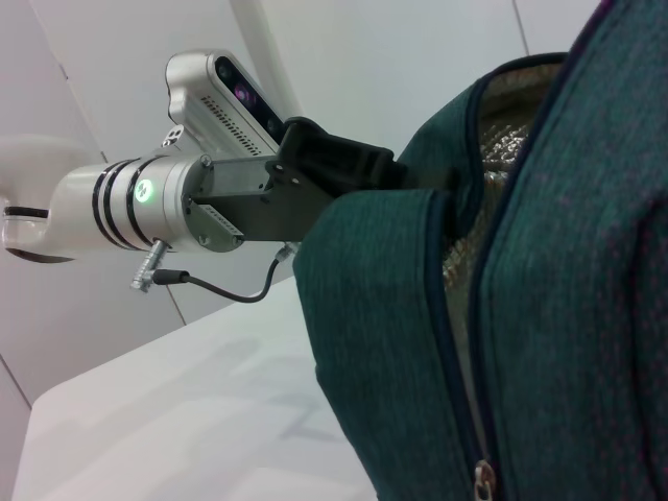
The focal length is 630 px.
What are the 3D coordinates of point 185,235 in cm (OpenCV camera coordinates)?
(-8.5, -1.0, 34.5)

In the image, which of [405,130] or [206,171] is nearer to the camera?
[206,171]

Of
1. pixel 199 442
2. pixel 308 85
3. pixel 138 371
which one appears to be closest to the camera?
pixel 199 442

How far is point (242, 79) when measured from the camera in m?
0.391

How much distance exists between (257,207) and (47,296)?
1.227m

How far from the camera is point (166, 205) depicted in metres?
0.341

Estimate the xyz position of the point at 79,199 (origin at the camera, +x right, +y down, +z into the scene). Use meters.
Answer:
(-0.158, -0.032, 0.384)

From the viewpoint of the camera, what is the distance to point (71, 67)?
132.3cm

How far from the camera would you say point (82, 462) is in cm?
47.5

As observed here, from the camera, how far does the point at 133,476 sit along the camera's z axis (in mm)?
432

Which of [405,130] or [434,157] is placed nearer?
[434,157]

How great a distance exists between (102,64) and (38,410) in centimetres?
92.7

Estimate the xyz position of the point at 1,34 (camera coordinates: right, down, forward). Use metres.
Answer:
(-0.689, -0.443, 1.293)

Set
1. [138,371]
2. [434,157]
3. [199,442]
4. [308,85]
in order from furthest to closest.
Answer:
[308,85]
[138,371]
[199,442]
[434,157]

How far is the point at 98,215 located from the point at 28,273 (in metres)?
1.138

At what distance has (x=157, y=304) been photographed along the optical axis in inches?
57.02

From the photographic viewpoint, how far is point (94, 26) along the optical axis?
1.308m

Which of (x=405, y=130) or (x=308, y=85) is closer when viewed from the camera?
(x=405, y=130)

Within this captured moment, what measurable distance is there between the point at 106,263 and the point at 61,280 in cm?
10.1

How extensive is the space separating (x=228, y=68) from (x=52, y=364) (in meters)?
1.235

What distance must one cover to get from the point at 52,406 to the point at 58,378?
2.994 feet

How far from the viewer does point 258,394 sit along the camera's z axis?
0.484 meters

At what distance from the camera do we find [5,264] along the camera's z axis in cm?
136.4
